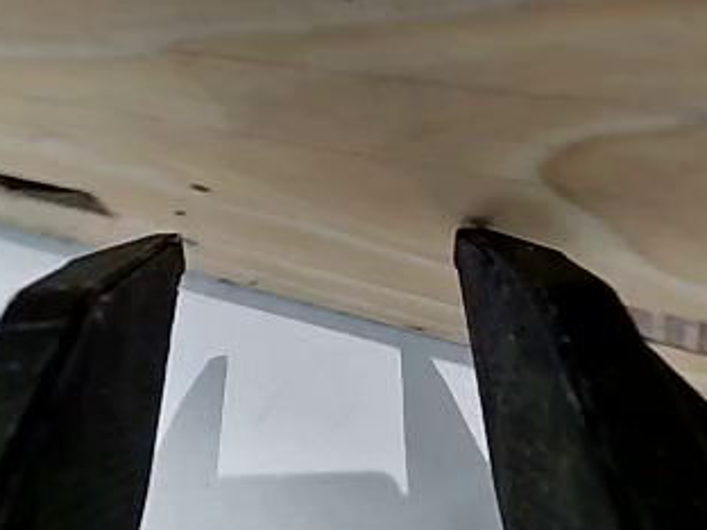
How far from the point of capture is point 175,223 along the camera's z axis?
0.14m

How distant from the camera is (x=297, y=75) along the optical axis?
7.5cm

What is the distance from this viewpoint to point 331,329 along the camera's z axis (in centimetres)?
15.2

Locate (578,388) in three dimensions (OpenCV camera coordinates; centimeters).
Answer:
(2.0, 1.1, 6.5)

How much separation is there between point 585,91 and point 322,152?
0.04 meters

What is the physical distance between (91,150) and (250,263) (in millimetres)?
43

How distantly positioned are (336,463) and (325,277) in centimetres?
3.6

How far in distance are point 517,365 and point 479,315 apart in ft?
0.05

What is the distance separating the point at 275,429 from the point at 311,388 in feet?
0.04

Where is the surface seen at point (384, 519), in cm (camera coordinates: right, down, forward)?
(0.5, 4.6, 12.8)

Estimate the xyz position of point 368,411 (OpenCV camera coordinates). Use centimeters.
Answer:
(0.3, 2.9, 14.0)

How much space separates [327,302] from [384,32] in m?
0.09

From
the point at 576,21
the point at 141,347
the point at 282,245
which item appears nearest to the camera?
the point at 576,21

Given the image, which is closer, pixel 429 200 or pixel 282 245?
pixel 429 200

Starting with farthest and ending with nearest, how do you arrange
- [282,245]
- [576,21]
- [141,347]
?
[282,245]
[141,347]
[576,21]

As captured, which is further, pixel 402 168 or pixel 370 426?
pixel 370 426

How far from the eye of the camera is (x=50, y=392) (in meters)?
0.06

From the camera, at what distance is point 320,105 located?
79 millimetres

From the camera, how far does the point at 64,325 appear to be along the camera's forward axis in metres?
0.07

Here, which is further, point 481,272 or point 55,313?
point 481,272

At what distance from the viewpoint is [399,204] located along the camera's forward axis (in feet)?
0.32

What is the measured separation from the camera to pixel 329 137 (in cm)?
8.6

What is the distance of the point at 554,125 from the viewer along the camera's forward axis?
71mm
